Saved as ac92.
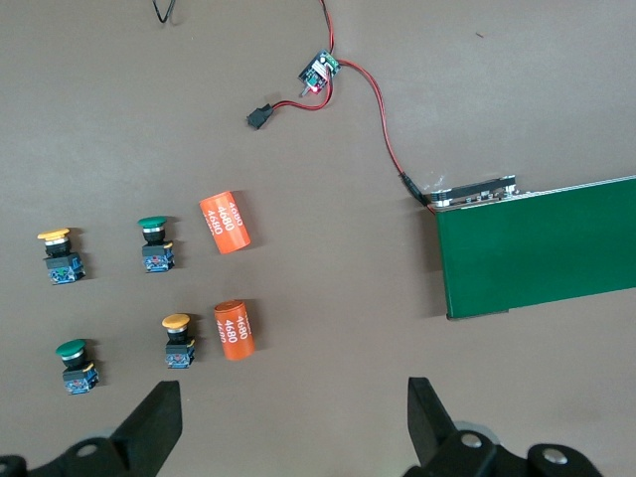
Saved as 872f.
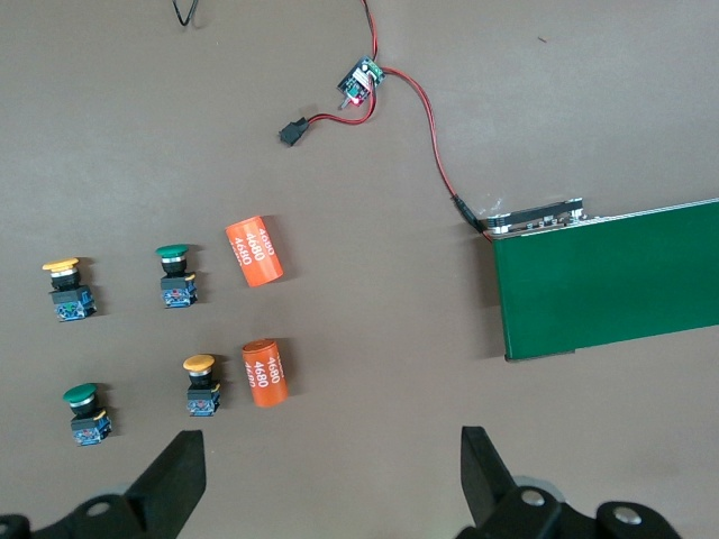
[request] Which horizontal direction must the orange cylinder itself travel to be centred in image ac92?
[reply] Right.
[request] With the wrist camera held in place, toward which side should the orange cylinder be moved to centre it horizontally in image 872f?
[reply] Right.
